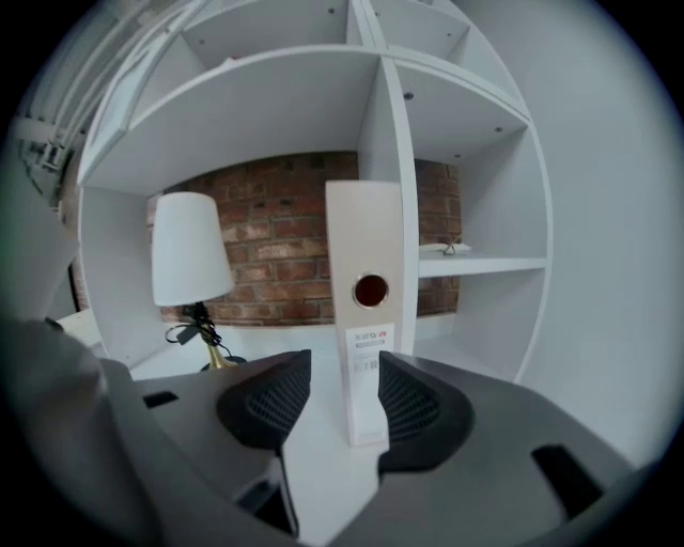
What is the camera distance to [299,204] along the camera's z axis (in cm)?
41.2

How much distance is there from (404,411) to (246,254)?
1.631ft

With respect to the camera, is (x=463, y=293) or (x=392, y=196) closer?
(x=392, y=196)

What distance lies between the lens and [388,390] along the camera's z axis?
84 millimetres

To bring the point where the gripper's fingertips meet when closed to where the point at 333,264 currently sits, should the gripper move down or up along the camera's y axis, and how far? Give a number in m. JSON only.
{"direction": "up", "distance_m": 0.060}

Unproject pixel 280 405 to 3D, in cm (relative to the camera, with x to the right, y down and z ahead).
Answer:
(-3.1, 6.4, 6.3)

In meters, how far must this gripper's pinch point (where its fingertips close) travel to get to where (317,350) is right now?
0.333

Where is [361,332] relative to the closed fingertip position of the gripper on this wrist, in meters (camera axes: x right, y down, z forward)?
(0.021, -0.004, 0.022)

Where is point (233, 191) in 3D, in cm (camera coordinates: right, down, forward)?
(-32.8, -24.2, 39.1)

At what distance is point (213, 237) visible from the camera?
229 mm

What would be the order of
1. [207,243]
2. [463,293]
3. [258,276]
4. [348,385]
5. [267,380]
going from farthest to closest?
1. [258,276]
2. [463,293]
3. [207,243]
4. [348,385]
5. [267,380]

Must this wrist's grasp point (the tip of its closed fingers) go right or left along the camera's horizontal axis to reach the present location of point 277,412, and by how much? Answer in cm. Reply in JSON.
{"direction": "left", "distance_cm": 2.5}

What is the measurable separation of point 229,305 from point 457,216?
2.578ft

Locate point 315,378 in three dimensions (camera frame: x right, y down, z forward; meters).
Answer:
(-0.064, 0.230, 0.314)

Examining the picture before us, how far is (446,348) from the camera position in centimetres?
35.6

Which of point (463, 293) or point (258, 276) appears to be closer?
point (463, 293)

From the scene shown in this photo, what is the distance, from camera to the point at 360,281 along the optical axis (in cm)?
12.0

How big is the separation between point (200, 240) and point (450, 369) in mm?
330

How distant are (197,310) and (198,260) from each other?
11.4 cm

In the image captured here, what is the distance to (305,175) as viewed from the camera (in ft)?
1.308

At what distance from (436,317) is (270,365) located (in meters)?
0.450

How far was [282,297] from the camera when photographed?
453mm

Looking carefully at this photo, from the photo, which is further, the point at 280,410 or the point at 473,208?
the point at 473,208

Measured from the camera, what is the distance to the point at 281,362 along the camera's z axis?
75mm

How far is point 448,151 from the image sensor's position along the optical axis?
27.7cm

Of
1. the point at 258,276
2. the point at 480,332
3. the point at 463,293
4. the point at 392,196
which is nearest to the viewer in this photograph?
the point at 392,196

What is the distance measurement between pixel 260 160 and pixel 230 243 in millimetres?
258
